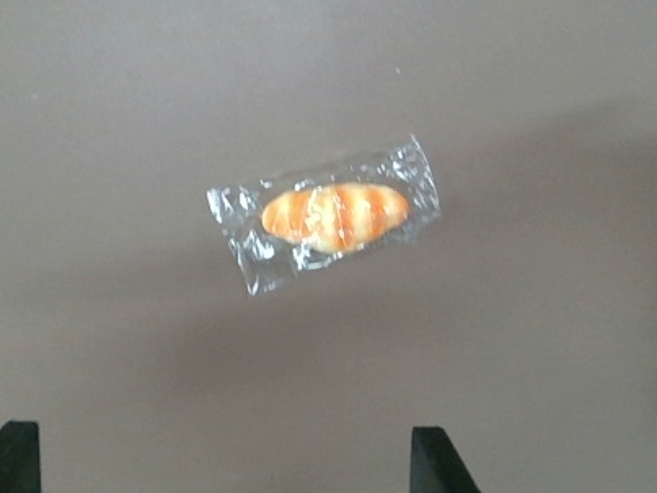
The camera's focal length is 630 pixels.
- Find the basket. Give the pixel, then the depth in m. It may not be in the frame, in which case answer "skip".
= skip
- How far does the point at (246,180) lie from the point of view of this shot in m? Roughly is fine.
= 0.58
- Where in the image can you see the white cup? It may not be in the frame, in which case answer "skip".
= skip
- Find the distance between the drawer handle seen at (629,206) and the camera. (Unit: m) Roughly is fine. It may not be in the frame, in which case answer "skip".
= skip
